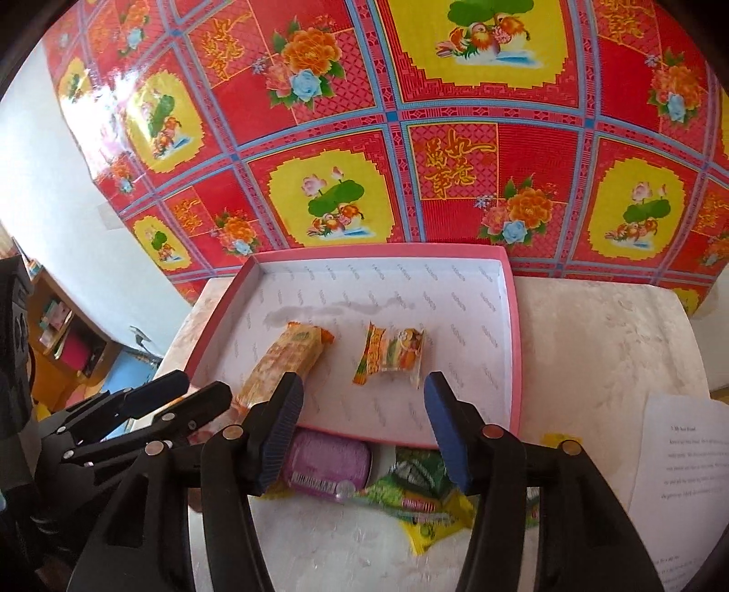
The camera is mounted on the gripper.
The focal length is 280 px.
Operator: At which pixel can you see a small candy packet, and how far away, in m? (Use "unknown" if it's out of view.)
Robot: x=392, y=353, 0.200 metres
Operator: Not the pixel distance, the real one: how far is the pink box at x=513, y=346 from the spot at x=399, y=79? Use m. (Use "unknown" if it's out of view.)
Robot: 0.204 metres.
Operator: How far back from the lens is the spot at x=567, y=375? Use m.
Robot: 0.172 metres.
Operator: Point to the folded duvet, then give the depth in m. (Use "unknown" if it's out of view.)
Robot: unknown
